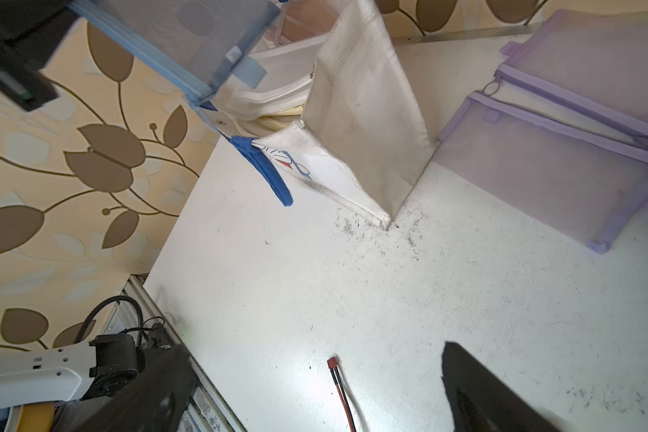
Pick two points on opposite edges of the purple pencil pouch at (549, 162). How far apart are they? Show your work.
Physical size: about 11.6 cm
Edge pixels: (523, 211), (570, 126)
Apparent size = sqrt((570 - 523)^2 + (211 - 126)^2) = 97 px
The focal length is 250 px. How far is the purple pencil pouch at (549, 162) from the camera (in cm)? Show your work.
Distance = focal length * physical size / apparent size = 250 * 11.6 / 97 = 29.9 cm
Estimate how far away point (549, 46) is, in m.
0.351
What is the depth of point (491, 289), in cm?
30.1
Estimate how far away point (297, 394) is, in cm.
37.9
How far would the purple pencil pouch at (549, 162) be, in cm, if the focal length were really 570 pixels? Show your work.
Distance = focal length * physical size / apparent size = 570 * 11.6 / 97 = 68.2 cm
